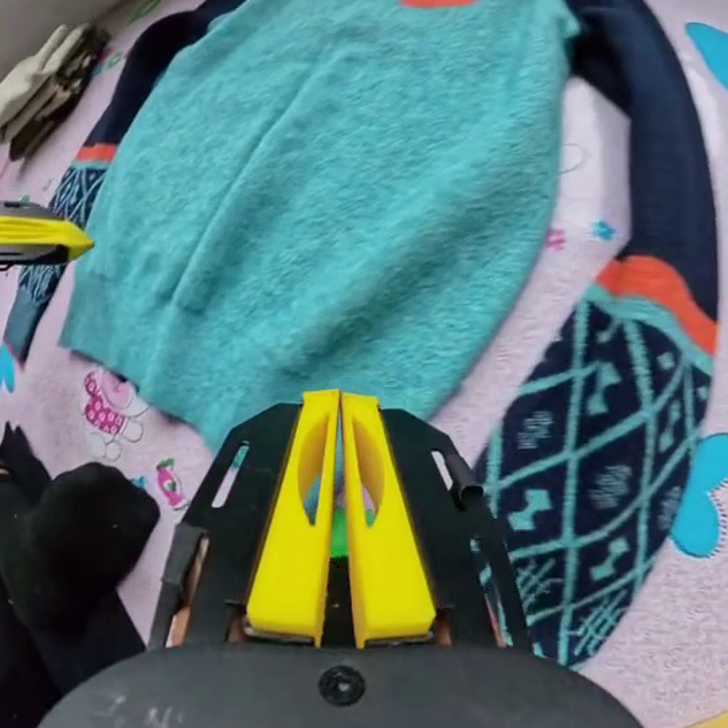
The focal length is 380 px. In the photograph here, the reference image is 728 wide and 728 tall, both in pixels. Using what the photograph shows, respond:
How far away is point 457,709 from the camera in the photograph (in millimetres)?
38

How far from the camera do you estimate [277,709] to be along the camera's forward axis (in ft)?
0.119

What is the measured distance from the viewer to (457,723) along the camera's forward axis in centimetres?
3.6

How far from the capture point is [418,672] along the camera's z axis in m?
0.042

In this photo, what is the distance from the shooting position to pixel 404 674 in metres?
0.042

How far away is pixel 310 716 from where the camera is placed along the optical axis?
36 mm

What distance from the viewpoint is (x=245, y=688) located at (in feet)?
0.125

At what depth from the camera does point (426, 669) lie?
43 millimetres

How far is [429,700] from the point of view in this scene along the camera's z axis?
0.039 meters
